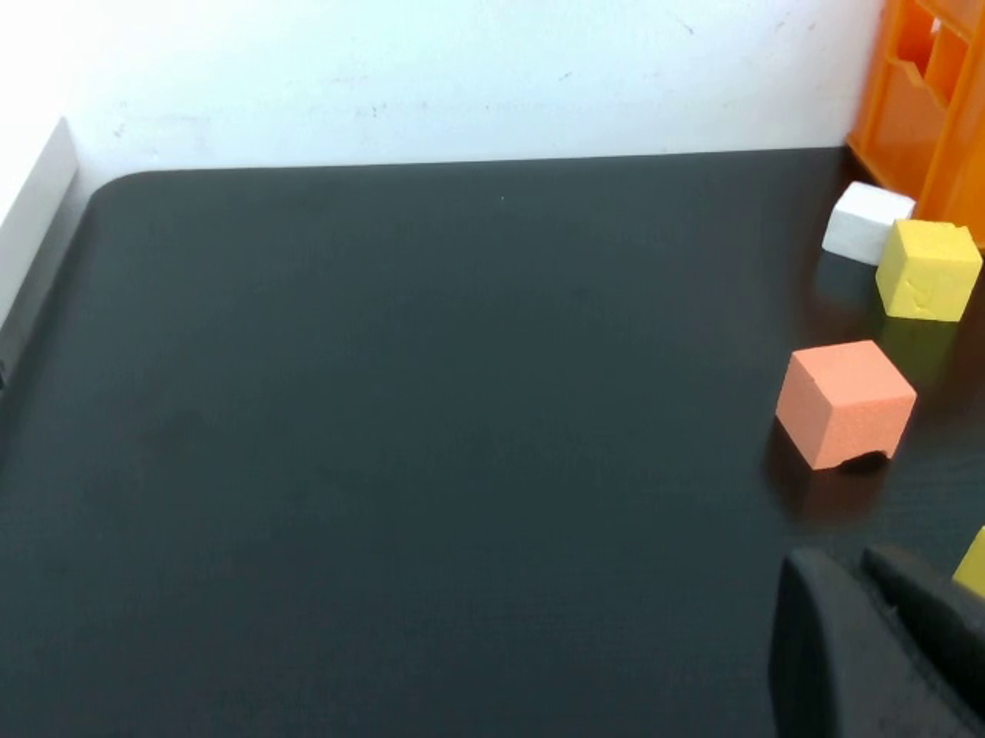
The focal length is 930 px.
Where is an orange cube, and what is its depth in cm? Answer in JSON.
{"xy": [847, 400], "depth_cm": 36.7}
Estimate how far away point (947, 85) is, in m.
0.496
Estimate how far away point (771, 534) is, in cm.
36.4
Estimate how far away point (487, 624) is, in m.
0.331
